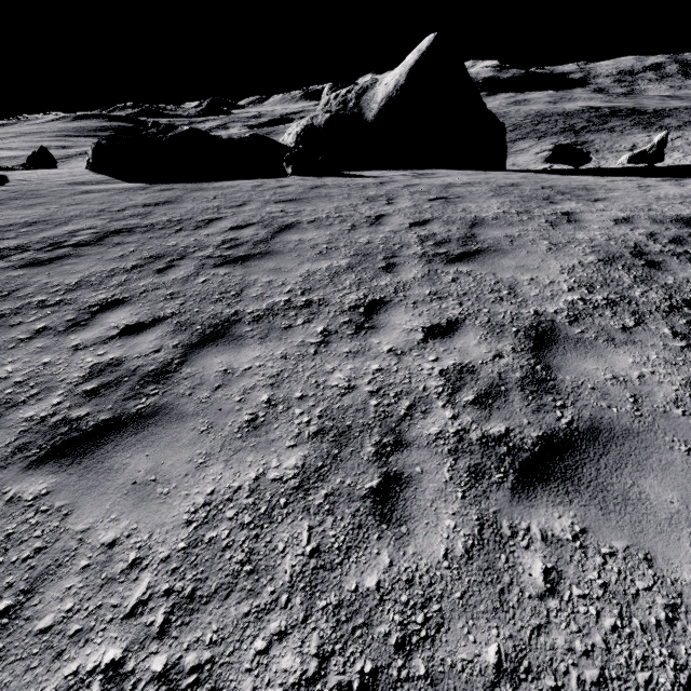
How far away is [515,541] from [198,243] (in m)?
7.48

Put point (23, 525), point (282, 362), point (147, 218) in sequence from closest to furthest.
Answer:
point (23, 525) → point (282, 362) → point (147, 218)

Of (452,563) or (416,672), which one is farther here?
(452,563)

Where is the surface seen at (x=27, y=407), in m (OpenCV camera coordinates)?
(-3.39, 0.66, 3.68)

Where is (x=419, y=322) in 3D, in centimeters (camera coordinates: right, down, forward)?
(96, -30, 451)

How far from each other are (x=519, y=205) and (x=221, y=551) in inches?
365

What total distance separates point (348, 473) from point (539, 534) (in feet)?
4.59

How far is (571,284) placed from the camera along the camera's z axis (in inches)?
198

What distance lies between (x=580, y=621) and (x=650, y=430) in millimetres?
1813

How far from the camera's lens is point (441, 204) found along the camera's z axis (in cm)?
883

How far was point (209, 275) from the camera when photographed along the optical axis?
6035mm

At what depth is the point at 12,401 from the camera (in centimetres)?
378

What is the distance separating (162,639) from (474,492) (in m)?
2.22

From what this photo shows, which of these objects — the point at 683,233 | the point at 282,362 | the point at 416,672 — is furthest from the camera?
the point at 683,233

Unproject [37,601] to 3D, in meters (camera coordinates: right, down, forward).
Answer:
(-1.99, 1.66, 2.23)

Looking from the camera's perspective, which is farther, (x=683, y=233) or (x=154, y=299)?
(x=683, y=233)

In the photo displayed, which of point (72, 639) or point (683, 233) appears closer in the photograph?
point (72, 639)

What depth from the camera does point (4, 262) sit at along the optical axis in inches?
279

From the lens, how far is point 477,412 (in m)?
3.22

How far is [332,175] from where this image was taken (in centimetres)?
1463

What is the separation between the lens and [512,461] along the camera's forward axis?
9.20 ft

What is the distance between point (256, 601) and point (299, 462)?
3.27 feet

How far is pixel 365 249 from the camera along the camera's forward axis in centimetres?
658
